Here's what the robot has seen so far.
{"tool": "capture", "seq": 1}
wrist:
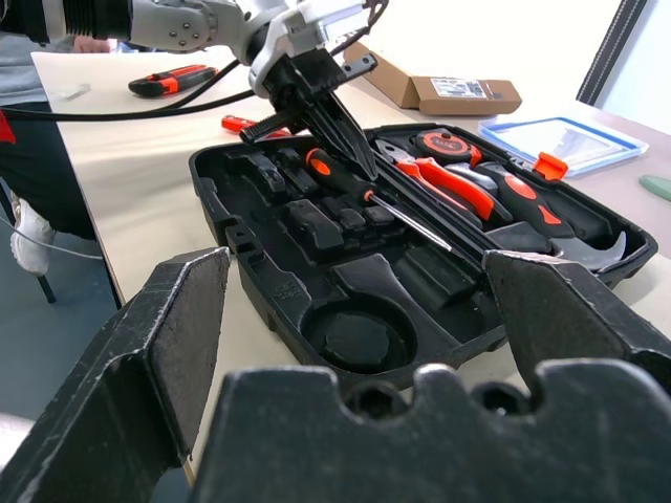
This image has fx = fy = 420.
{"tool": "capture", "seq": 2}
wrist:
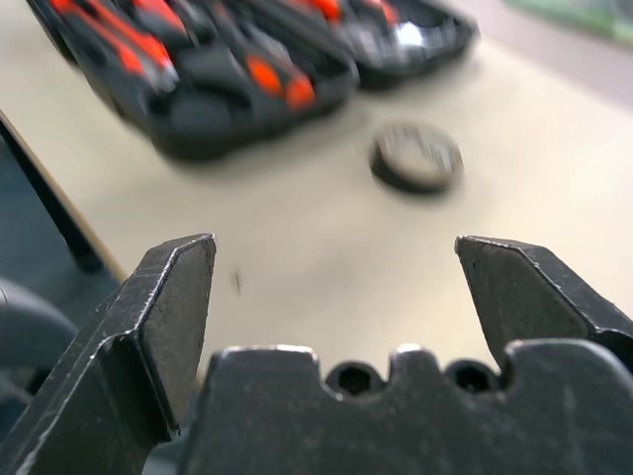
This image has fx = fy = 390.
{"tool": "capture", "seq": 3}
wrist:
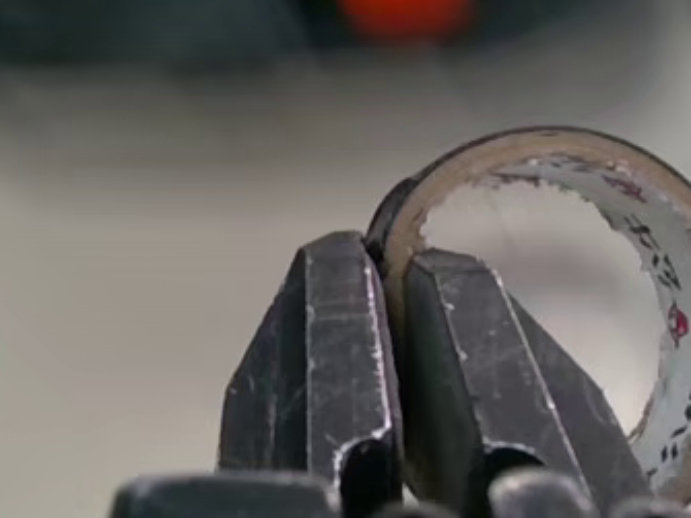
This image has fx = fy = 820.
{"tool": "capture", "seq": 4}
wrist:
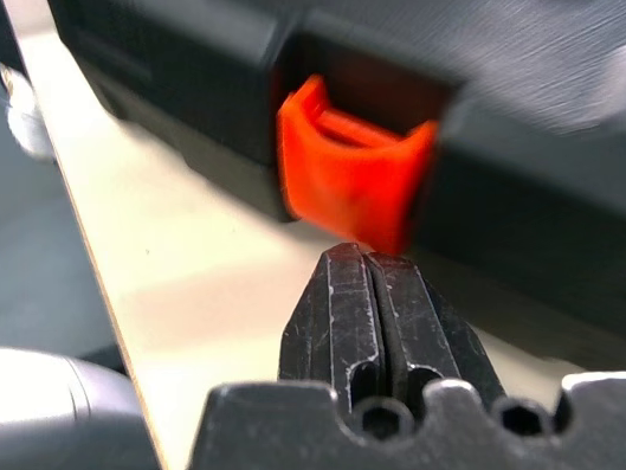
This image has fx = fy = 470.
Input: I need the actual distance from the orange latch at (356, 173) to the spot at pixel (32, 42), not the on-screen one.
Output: About 196 mm
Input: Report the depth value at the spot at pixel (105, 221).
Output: About 151 mm
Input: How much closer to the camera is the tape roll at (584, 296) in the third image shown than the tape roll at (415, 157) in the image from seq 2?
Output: 113 mm
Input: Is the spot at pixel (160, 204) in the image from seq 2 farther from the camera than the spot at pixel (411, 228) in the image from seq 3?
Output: Yes
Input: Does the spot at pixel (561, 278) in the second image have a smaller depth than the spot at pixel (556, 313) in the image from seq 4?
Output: Yes
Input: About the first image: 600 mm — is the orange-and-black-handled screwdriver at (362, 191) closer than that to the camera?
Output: Yes
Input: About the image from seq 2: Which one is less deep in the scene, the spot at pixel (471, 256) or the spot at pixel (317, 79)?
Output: The spot at pixel (471, 256)
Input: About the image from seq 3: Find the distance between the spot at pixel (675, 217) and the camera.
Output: About 102 mm
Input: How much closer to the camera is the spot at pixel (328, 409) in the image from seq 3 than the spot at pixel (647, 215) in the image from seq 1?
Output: 335 mm
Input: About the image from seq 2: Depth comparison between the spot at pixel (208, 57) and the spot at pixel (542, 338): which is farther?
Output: The spot at pixel (208, 57)
